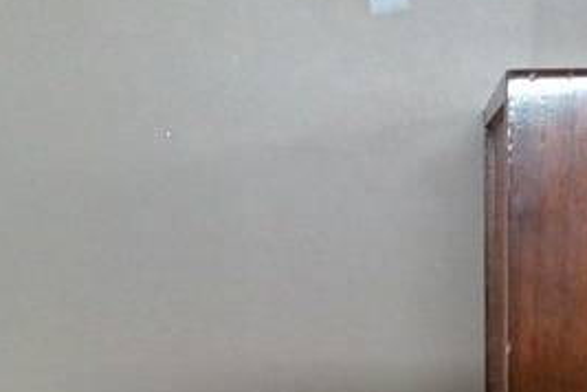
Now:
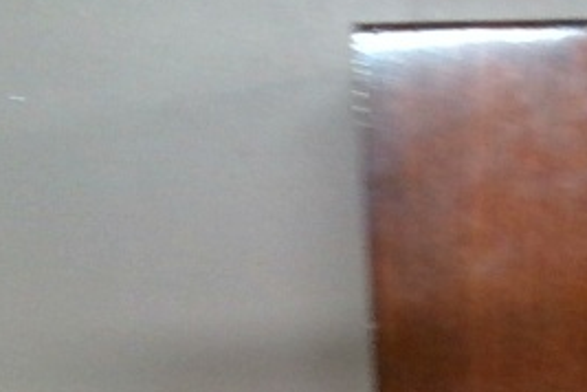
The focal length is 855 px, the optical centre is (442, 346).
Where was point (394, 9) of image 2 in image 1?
[518, 57]
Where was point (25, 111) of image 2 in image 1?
[174, 145]
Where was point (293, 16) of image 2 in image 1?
[423, 62]
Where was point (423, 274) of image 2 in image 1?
[558, 302]
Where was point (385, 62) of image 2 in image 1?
[531, 104]
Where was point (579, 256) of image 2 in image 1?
out of view
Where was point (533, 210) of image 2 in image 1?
out of view
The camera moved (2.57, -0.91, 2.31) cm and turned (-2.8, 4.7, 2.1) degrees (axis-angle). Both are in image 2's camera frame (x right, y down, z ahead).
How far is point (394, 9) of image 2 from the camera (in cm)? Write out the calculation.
Same point in image 1: (518, 57)
Lens distortion: small
Without the rotation = (518, 57) rotated by (2.8, -4.7, -2.1) degrees = (437, 9)
Shift in x = 437 - 394 = 43 px
Pixels from centre = 437 - 442 = -5 px
Depth = (focal length × move right - pixels from centre × move ahead) / shift = (855 × 2.57 - (-5) × 2.31) / 43 = (2197.35 - (-11.55)) / 43 = 2208.9 / 43 = 51.4 cm
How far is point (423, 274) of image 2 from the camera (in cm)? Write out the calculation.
Same point in image 1: (558, 302)
Lens distortion: small
Without the rotation = (558, 302) rotated by (2.8, -4.7, -2.1) degrees = (485, 258)
Shift in x = 485 - 423 = 62 px
Pixels from centre = 485 - 442 = 43 px
Depth = (focal length × move right - pixels from centre × move ahead) / shift = (855 × 2.57 - 43 × 2.31) / 62 = (2197.35 - 99.33) / 62 = 2098.02 / 62 = 33.8 cm
